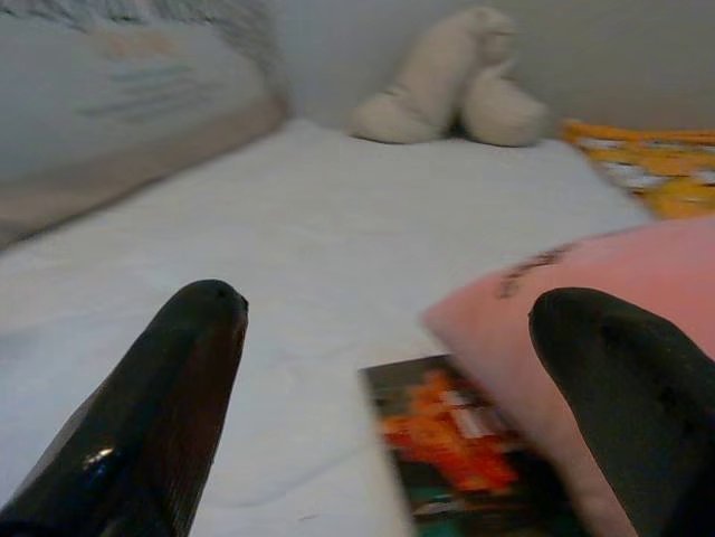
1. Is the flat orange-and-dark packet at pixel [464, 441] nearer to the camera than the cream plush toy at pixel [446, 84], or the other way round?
The flat orange-and-dark packet.
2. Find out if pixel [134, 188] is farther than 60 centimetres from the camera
Yes.
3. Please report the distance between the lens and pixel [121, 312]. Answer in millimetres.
About 433 millimetres.
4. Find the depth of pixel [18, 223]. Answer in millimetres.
About 565 millimetres.
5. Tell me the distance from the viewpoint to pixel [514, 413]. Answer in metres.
About 0.257 metres.
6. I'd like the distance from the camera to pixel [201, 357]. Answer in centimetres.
About 7.3 centimetres.
